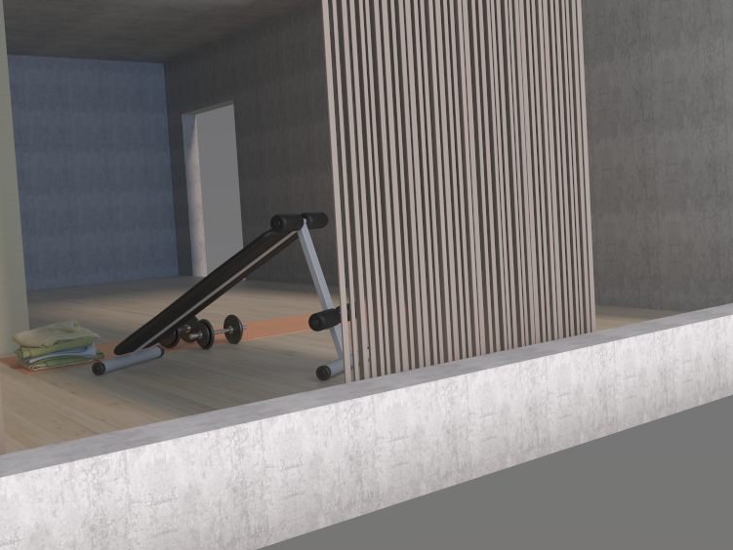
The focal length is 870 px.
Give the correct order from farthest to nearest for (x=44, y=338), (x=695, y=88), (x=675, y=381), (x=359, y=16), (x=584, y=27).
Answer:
1. (x=584, y=27)
2. (x=695, y=88)
3. (x=44, y=338)
4. (x=675, y=381)
5. (x=359, y=16)

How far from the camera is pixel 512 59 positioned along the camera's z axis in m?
2.86

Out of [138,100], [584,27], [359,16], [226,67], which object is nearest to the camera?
[359,16]

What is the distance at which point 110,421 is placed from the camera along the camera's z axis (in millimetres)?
3364

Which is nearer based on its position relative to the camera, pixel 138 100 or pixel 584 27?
pixel 584 27

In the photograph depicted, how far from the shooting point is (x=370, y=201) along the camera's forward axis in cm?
255

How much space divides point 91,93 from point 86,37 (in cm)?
141

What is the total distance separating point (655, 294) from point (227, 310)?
3302mm

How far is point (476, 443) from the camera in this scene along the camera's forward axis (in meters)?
2.53

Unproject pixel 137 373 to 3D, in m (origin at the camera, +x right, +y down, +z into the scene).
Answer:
(-1.14, 0.49, 4.39)

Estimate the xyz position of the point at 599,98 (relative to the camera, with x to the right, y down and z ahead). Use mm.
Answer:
(1545, -1167, 5633)

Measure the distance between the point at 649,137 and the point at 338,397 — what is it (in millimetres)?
3751

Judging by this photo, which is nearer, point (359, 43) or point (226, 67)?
point (359, 43)

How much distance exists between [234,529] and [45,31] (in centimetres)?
828

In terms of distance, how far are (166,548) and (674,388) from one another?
1.92m

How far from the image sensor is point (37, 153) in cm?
1050

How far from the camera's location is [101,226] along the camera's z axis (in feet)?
36.0

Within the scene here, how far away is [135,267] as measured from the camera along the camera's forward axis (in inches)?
442

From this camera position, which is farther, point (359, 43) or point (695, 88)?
point (695, 88)

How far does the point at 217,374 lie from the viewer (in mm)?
4187

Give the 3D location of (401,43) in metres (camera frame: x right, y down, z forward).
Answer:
(0.11, -0.70, 2.59)

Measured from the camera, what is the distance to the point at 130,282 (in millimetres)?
10746

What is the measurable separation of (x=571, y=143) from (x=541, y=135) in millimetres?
171
